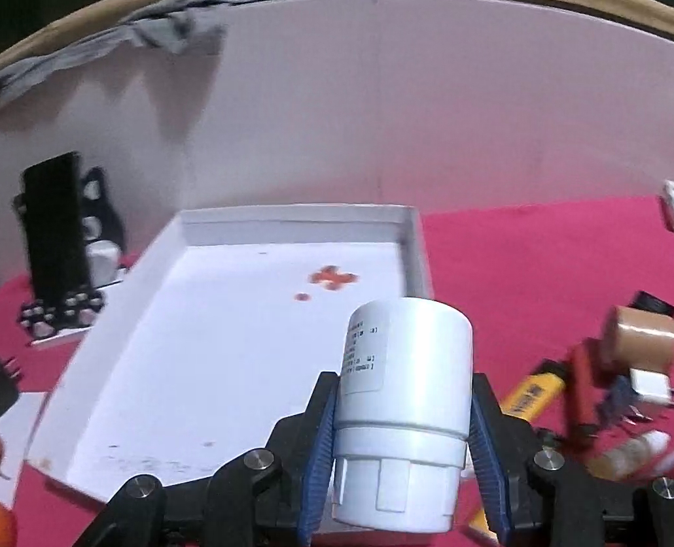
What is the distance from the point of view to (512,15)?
1.078 feet

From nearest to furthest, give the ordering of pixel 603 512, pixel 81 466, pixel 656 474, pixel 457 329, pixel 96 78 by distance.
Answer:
pixel 603 512
pixel 457 329
pixel 656 474
pixel 81 466
pixel 96 78

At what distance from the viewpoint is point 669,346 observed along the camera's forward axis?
0.198 meters

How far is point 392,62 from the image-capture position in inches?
13.92

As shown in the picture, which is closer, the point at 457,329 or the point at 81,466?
the point at 457,329

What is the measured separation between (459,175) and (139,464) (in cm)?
40.8

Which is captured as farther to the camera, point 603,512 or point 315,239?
point 315,239

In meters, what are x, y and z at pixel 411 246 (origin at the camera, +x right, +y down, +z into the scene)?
(0.067, -0.025, 0.362)

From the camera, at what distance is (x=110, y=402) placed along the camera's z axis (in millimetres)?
261

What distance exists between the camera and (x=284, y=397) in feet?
0.852

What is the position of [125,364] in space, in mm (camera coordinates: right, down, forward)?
(-175, 71, 293)

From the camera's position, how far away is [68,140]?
346mm

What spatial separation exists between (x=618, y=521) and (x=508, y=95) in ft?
1.399

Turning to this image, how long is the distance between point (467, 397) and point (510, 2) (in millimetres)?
411

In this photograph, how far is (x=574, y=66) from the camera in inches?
14.17

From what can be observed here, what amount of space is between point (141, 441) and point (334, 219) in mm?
270

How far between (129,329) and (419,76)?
35.7cm

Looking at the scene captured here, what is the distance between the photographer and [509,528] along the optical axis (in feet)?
0.196

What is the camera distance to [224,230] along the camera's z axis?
418 millimetres

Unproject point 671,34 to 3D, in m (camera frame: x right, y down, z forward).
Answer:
(0.475, -0.375, 0.366)

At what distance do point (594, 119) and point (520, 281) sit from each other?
0.834 feet

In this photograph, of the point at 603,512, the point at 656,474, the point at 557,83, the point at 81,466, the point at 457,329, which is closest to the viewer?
the point at 603,512

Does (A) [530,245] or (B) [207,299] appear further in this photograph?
(A) [530,245]
